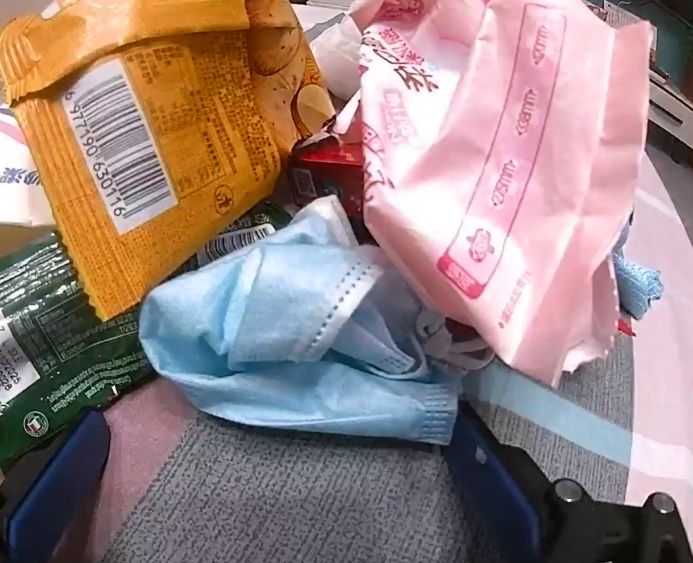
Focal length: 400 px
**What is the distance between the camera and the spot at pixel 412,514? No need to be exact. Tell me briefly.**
Roughly 10 cm.

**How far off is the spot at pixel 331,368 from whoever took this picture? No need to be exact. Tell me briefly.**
About 10 cm.

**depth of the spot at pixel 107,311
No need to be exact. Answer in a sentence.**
It's about 8 cm away.

